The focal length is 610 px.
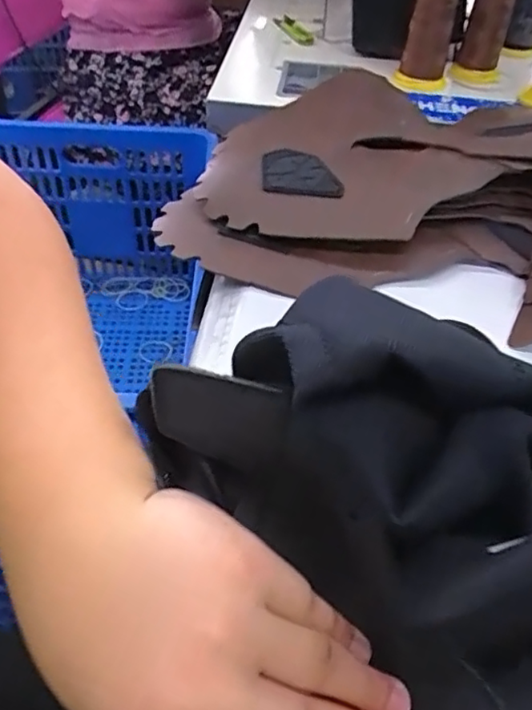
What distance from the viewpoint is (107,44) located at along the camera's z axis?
98.2cm

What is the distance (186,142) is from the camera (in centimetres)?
94.2

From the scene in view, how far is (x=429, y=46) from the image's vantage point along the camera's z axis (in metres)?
0.64

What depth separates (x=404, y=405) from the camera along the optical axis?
19.9cm

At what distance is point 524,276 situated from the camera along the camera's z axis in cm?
45.8

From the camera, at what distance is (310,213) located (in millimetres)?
474

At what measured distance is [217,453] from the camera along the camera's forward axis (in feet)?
0.76

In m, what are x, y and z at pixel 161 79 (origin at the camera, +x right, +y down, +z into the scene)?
(-0.173, -0.455, 1.003)

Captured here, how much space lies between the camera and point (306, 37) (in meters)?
0.76

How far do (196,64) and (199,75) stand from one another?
0.03m

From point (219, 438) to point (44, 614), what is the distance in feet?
0.27

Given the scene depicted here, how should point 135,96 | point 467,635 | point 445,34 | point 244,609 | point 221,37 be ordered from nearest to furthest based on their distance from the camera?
point 244,609 → point 467,635 → point 445,34 → point 135,96 → point 221,37

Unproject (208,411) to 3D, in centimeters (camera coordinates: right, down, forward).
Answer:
(-2.1, 2.1, 22.4)

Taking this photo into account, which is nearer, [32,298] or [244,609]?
[244,609]

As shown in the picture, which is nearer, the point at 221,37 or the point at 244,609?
the point at 244,609

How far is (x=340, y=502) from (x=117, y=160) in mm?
904

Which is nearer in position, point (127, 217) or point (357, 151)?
point (357, 151)

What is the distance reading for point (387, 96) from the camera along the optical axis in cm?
56.8

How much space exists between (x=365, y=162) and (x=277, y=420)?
1.127 ft

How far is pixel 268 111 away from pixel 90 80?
53.5cm

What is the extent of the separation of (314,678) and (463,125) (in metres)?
0.53

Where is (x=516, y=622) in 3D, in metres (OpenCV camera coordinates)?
(0.091, 0.098, 0.219)

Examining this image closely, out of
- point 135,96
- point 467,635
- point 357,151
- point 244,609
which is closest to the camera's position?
point 244,609
